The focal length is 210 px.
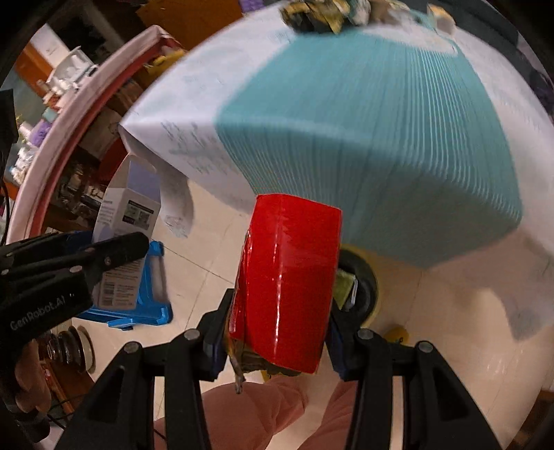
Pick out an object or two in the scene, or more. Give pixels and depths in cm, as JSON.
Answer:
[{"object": "red packet", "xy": [288, 280], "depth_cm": 8.8}]

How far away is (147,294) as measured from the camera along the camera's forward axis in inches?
29.13

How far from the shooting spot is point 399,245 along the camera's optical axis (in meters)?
0.18

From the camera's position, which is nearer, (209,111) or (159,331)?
(209,111)

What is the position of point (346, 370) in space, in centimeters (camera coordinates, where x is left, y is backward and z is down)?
(-2.6, -6.6, 4.9)

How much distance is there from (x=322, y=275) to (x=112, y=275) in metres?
0.13

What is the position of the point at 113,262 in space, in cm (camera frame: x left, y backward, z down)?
(9.9, -10.0, 1.4)

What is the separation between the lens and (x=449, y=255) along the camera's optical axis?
138 millimetres

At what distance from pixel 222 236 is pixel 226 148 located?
2.424ft

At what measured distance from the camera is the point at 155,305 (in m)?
0.75

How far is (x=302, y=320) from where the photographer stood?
0.08 meters

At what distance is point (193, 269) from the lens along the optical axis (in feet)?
2.80

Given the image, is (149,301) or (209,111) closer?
(209,111)

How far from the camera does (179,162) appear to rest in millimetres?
210

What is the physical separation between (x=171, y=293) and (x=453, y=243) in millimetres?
980

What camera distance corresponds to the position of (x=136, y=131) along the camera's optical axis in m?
0.18

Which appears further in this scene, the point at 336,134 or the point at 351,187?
the point at 351,187
